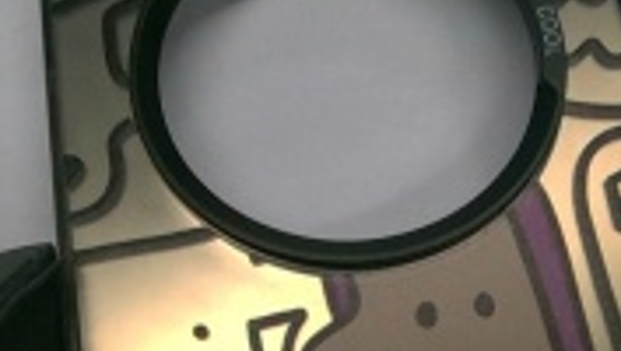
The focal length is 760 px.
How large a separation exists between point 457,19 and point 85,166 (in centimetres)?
5.9

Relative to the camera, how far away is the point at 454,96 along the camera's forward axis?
11.2 cm

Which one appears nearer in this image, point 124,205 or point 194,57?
point 124,205

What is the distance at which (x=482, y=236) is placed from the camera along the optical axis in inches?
3.68

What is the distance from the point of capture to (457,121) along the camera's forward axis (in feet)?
0.36

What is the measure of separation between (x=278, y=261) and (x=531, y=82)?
0.05 meters

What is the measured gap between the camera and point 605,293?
9.0 centimetres

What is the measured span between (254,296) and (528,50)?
0.06m

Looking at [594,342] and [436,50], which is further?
[436,50]

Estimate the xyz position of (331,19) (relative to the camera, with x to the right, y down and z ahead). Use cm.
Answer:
(0.3, -2.3, 11.8)

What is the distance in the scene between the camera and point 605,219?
94 millimetres

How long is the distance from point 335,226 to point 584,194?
0.03 metres

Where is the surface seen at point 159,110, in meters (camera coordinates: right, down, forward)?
(-0.020, -0.008, 0.100)

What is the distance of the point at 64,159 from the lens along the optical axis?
9.8 centimetres

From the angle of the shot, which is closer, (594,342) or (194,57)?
(594,342)

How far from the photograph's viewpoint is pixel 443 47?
11.5 centimetres

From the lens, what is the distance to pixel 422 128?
11.1 cm

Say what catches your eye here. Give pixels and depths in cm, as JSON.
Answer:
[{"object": "flat phone case", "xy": [405, 342], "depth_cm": 8.9}]
